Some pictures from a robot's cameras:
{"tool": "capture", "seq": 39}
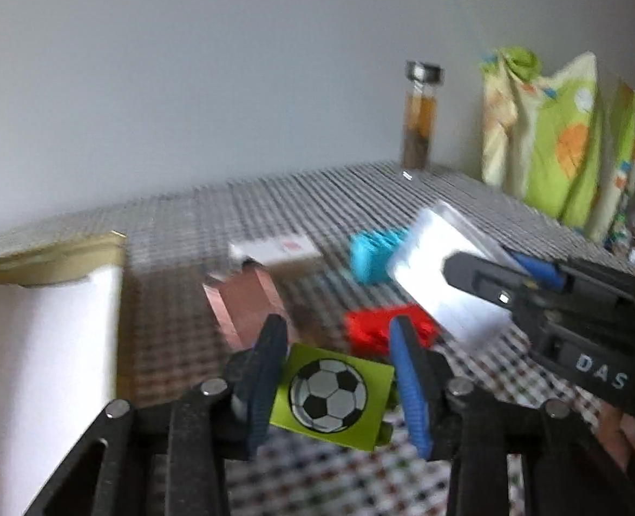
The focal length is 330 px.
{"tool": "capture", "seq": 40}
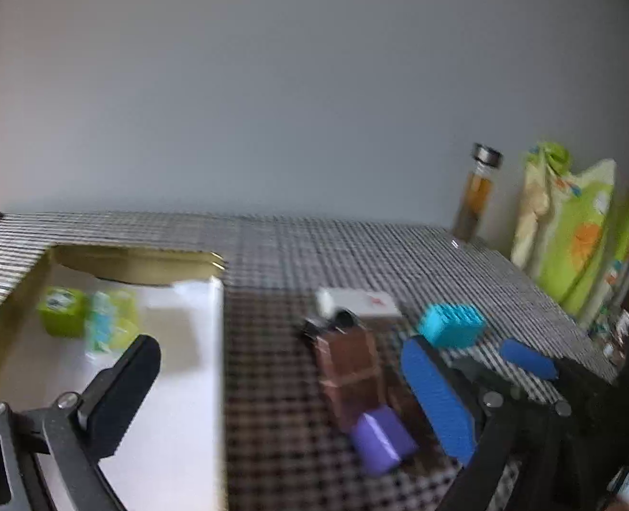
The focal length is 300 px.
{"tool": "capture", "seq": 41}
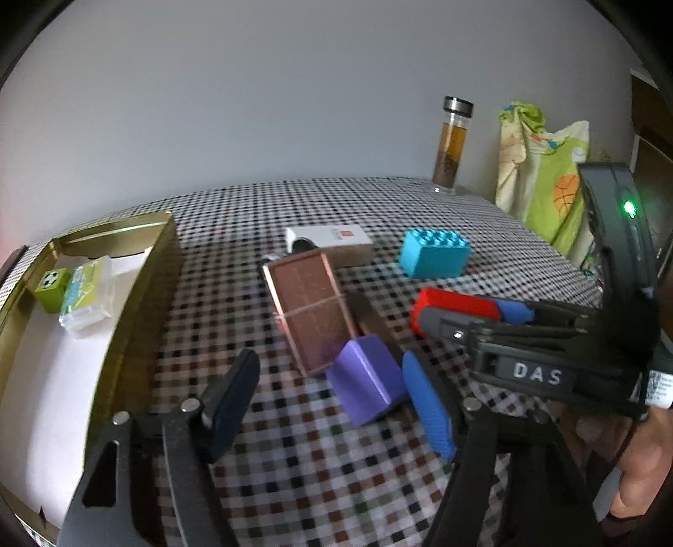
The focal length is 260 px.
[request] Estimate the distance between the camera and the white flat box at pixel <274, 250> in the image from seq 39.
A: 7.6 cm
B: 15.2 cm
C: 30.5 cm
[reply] C
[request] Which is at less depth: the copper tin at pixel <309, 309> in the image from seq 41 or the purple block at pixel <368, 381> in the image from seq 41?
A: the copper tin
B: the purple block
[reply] B
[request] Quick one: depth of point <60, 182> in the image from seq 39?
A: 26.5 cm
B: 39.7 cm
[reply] B
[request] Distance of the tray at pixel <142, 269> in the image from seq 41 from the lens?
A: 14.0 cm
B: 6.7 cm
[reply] A
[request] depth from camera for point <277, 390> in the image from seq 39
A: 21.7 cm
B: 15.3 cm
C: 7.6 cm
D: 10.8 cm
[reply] D
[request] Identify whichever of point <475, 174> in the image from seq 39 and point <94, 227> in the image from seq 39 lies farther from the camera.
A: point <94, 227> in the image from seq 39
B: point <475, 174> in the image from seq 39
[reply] B
